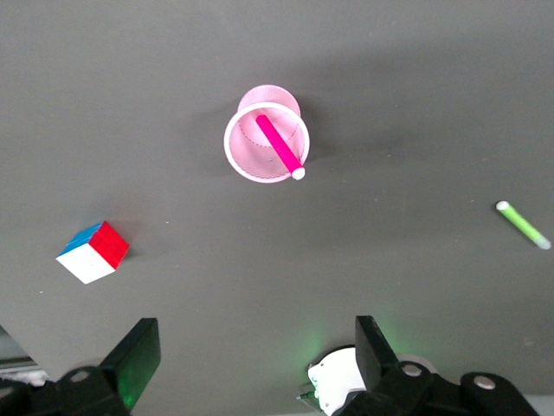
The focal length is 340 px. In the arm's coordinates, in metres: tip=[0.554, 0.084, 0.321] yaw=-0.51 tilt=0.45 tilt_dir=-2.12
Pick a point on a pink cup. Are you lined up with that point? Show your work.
Pink cup: pixel (253, 156)
Where the gripper would land: (274, 132)
Error right in the image ≈ -0.025 m
Error up in the image ≈ -0.013 m
Image right, in the arm's axes = (cos(yaw), sin(yaw)) = (cos(-0.51), sin(-0.51)) = (0.873, -0.488)
Image up, in the arm's axes = (-sin(yaw), cos(yaw)) = (0.488, 0.873)
Move = error right × image right + error up × image up = -0.025 × (0.873, -0.488) + (-0.013) × (0.488, 0.873) = (-0.028, 0.001) m
New position = tip + move = (0.554, 0.084) + (-0.028, 0.001) = (0.526, 0.085) m
Length of the move = √((-0.028)² + 0.001²) = 0.028 m
Lined up (within 0.02 m)? 0.028 ≥ 0.02, so no
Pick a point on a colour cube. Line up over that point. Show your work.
Colour cube: pixel (93, 255)
Where the gripper would land: (274, 132)
Error right in the image ≈ -0.264 m
Error up in the image ≈ -0.157 m
Image right, in the arm's axes = (cos(yaw), sin(yaw)) = (cos(-0.51), sin(-0.51)) = (0.873, -0.488)
Image up, in the arm's axes = (-sin(yaw), cos(yaw)) = (0.488, 0.873)
Move = error right × image right + error up × image up = -0.264 × (0.873, -0.488) + (-0.157) × (0.488, 0.873) = (-0.307, -0.008) m
New position = tip + move = (0.554, 0.084) + (-0.307, -0.008) = (0.247, 0.076) m
Length of the move = √((-0.307)² + (-0.008)²) = 0.307 m
Lined up to begin with (within 0.02 m)? 0.307 ≥ 0.02, so no
